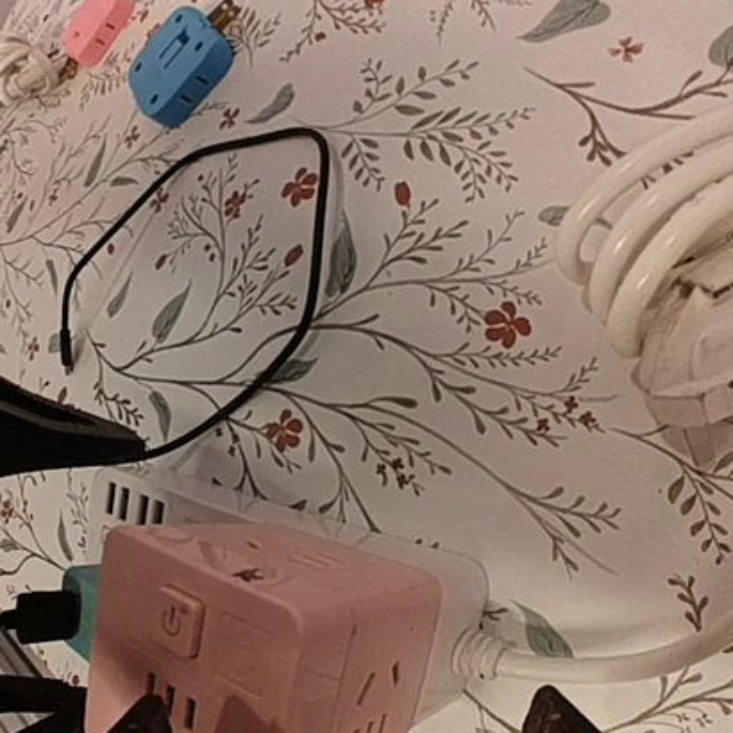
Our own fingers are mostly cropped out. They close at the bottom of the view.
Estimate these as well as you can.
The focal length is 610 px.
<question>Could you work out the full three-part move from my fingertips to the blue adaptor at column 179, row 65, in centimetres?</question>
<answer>left by 8.0 / up by 13.3 / forward by 25.2</answer>
